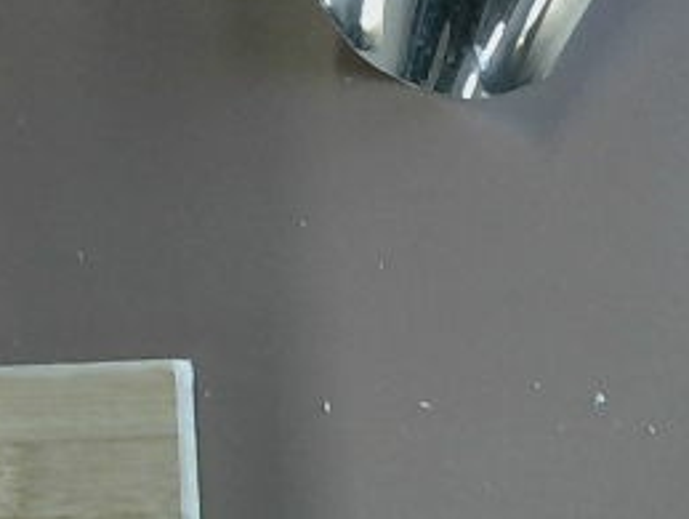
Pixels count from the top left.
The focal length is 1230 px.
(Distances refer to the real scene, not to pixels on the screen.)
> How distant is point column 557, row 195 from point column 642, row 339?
About 5.0 centimeters.
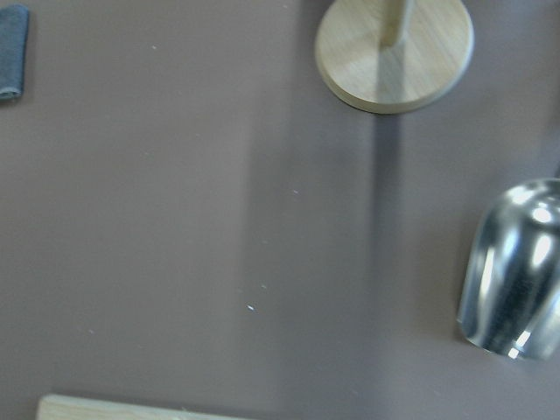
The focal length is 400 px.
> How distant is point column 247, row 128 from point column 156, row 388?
About 27.0 centimeters.
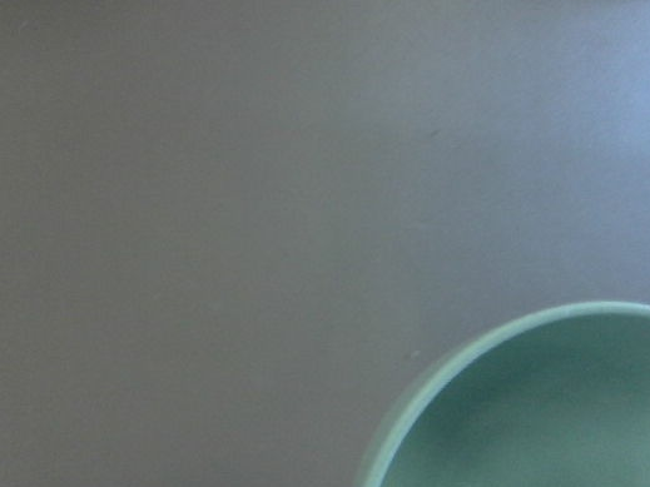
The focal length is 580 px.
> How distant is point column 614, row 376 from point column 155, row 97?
About 19.3 centimeters.
